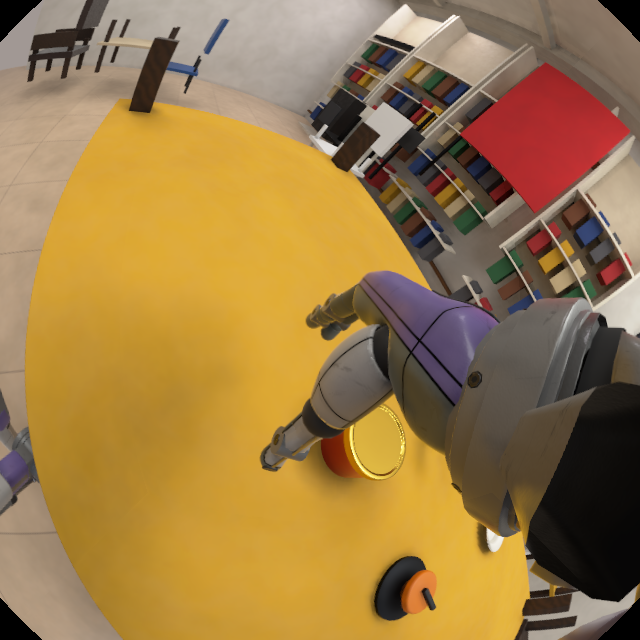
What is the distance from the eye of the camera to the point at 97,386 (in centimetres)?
16.4

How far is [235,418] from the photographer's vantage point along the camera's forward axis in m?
0.235

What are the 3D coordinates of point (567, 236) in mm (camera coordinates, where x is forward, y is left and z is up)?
(1522, -2365, 798)

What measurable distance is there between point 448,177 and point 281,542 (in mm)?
2893

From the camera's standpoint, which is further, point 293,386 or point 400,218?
point 400,218

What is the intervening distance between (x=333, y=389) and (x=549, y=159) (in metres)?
2.569

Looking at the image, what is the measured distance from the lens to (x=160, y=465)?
168mm

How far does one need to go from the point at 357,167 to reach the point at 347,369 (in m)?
2.577

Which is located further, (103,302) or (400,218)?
(400,218)

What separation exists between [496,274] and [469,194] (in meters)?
0.845

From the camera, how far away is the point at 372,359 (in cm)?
8.7

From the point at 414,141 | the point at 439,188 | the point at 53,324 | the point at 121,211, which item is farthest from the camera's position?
the point at 439,188

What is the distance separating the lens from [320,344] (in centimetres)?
35.4

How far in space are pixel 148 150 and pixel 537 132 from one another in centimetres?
268.8

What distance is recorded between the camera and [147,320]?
22.5 cm

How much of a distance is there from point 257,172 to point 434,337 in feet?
1.861

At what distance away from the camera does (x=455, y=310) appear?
2.69 inches

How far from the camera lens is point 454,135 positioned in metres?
1.986

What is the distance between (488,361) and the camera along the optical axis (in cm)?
4.7

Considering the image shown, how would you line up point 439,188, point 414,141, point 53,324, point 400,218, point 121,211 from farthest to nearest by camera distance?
point 400,218 → point 439,188 → point 414,141 → point 121,211 → point 53,324

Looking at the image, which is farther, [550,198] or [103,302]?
[550,198]

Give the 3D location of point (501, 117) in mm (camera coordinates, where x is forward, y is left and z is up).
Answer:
(1381, -1666, 1859)

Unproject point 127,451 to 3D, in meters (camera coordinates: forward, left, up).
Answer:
(0.156, 0.167, -0.114)
